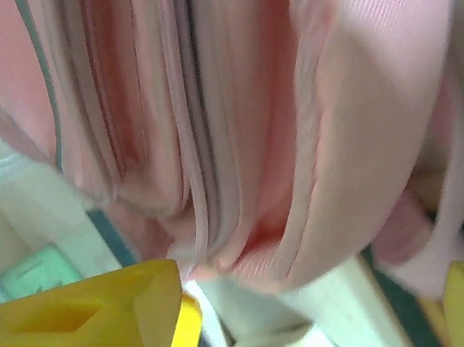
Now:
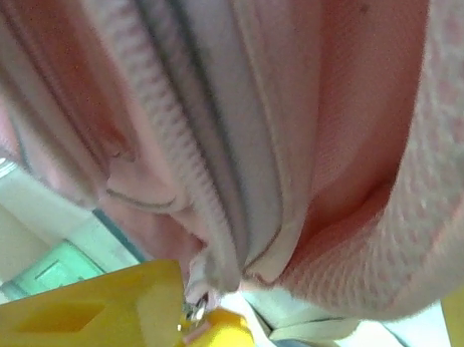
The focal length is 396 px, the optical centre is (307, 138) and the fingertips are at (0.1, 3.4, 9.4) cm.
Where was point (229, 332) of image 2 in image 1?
[185, 311]
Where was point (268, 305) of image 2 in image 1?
[232, 315]
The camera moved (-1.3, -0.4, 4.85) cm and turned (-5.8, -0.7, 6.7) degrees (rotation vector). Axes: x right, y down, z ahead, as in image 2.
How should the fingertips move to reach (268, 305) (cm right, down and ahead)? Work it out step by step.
Same point in image 1: (232, 315)
Lens distortion: small
Corrected for the turn = (232, 315) rotated by (5.8, 0.7, -6.7) degrees = (258, 275)
Parallax in y = 275 - 305 = -30 px
Pixels from centre = 275 - 138 = 137 px
Depth = (focal length · move down - pixels from centre · move ahead) / parallax = (396 · (-0.4) - 137 · 4.85) / (-30) = (-158.4 - 664.45) / (-30) = -822.85 / (-30) = 27.4 cm
Right of the camera = (x - centre x) · depth / focal length = (268 - 307) · 27.4 / 396 = -2.7 cm
Down from the camera = (y - centre y) · depth / focal length = (305 - 138) · 27.4 / 396 = 11.6 cm
From the fingertips = (right, down, depth) - fingertips = (-2.7, 11.6, 27.4) - (0.1, 3.4, 9.4) = (-2.8, 8.2, 18.0) cm
Would the fingertips close on that exact spot? no
